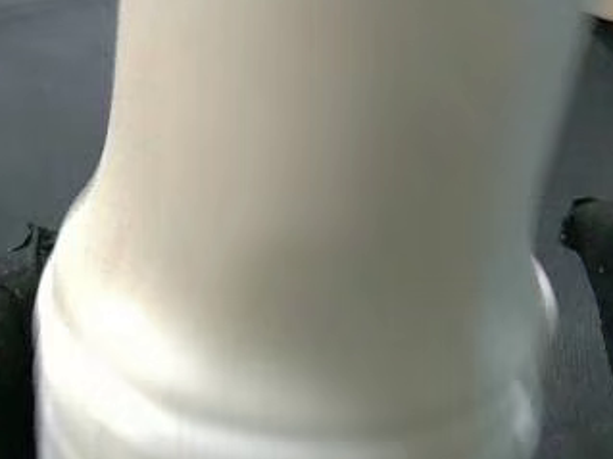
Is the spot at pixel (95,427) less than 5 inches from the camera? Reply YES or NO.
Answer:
YES.
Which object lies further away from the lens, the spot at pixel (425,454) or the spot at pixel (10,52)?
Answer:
The spot at pixel (10,52).
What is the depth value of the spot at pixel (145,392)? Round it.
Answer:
Roughly 3 inches.
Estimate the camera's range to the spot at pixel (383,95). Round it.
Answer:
Roughly 2 inches.
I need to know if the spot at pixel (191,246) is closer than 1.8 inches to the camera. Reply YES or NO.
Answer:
NO.
